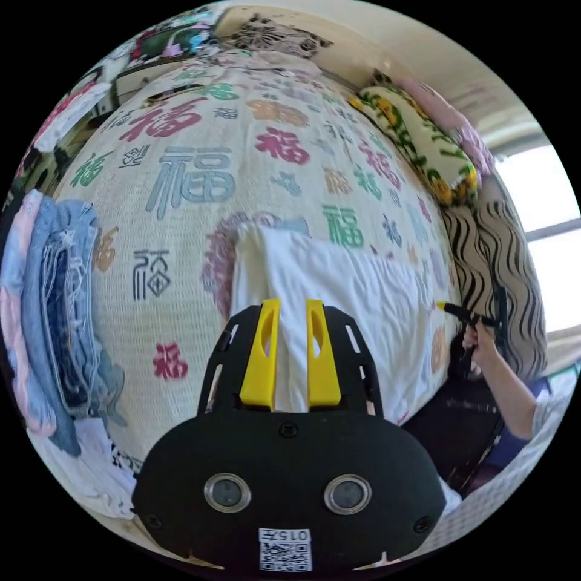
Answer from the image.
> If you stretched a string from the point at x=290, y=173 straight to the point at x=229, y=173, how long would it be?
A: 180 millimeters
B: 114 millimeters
B
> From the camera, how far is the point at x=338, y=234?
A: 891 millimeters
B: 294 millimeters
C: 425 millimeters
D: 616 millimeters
B
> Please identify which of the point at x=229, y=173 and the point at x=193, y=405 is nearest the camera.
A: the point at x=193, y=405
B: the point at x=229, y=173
A
